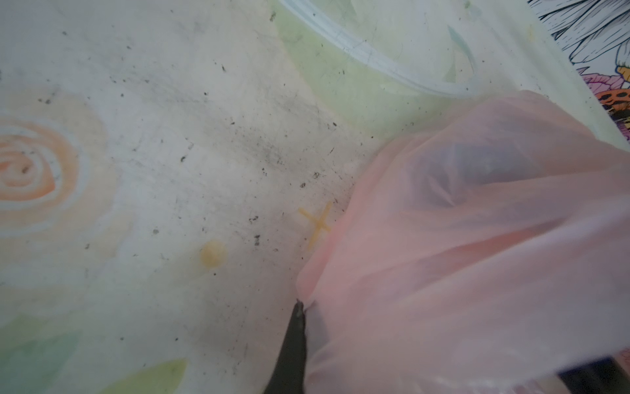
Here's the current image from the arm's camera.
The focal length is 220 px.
The point at x=383, y=26 appears at a camera distance of 193mm.
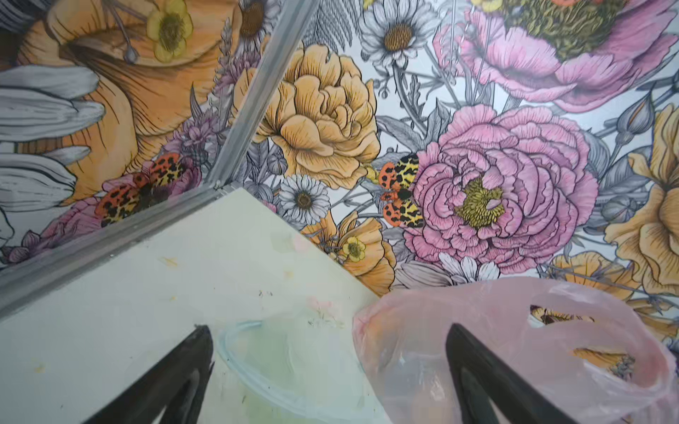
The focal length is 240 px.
The point at x=223, y=352 appears at a camera distance of 304mm.
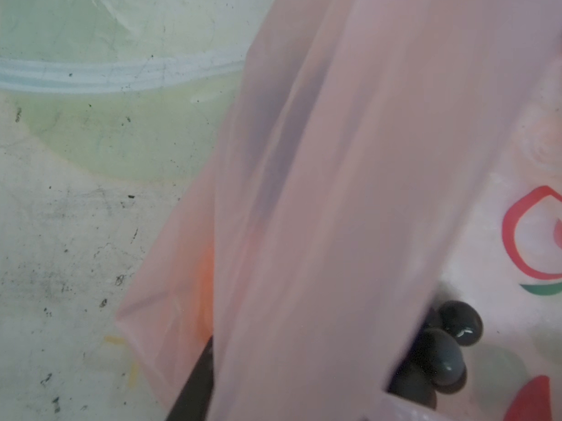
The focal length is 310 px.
The point at x=533, y=256 appears at a camera distance of 170mm.
